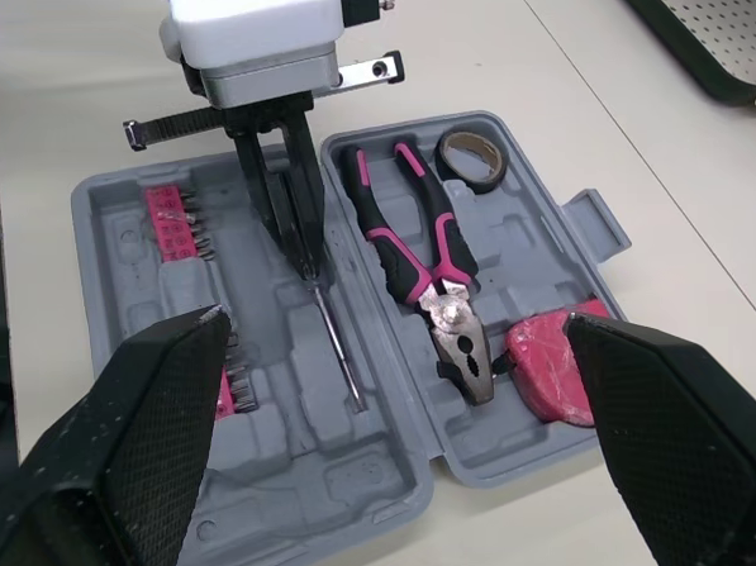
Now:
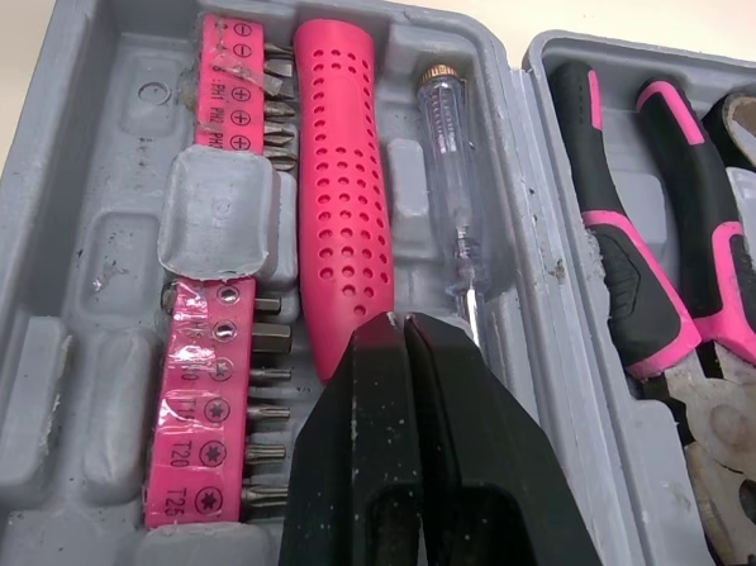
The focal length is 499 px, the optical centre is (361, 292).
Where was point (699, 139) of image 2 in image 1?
[423, 173]
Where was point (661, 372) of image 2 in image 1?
[417, 300]
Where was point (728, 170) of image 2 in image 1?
[444, 183]
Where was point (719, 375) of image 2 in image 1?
[445, 292]
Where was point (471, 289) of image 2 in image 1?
[316, 288]
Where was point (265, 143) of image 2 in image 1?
[197, 248]
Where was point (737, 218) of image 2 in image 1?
[450, 209]
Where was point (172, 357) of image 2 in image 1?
hidden
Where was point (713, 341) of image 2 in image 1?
[440, 277]
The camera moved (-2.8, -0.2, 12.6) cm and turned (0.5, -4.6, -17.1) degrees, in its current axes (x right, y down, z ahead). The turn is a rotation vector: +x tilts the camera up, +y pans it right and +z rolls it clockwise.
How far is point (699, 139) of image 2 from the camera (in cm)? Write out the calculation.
Same point in image 1: (423, 173)
Lens distortion: too large to triangulate
Depth by eye ≈ 14.6 cm
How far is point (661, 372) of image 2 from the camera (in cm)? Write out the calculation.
Same point in image 1: (417, 300)
Lens distortion: small
With the camera's turn undone = (417, 300) rotated by (-0.5, 4.6, 17.1) degrees = (452, 327)
Disparity in x = 452 - 661 = -209 px
Pixels from centre = 452 - 361 = 91 px
Depth = (focal length × move right - pixels from centre × move ahead) / disparity = (499 × (-2.8) - 91 × 12.6) / (-209) = (-1397.2 - 1146.6) / (-209) = -2543.8 / (-209) = 12.2 cm
